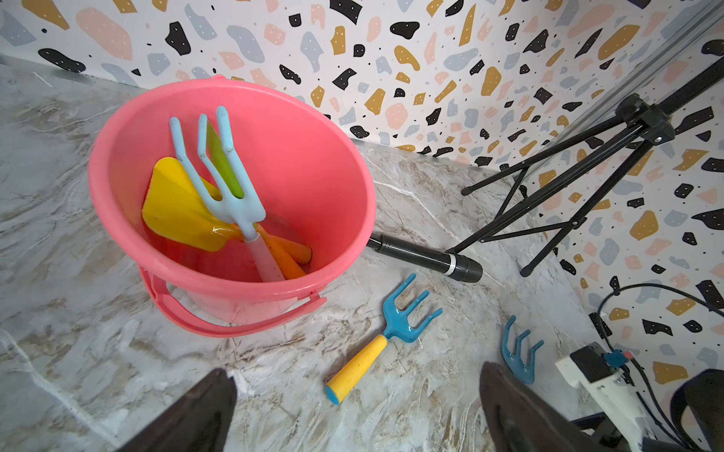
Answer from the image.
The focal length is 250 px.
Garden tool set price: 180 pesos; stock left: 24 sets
> In this wrist-cam shot, is the light-blue rake at (238, 209) on the left or the right side of the fingers?
Left.
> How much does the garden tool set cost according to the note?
The garden tool set costs 180 pesos.
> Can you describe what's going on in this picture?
A pink bucket holding toy-like garden tools sits on a marble-patterned surface, with more small rakes lying nearby. A black tripod-like stand and some cables are on the right, and the backdrop has a colourful terrazzo-style pattern. Dark gripper fingers show at the bottom edge.
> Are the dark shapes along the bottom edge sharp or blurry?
Blurry and out of focus.
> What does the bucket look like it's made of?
It looks like it's made of smooth plastic.
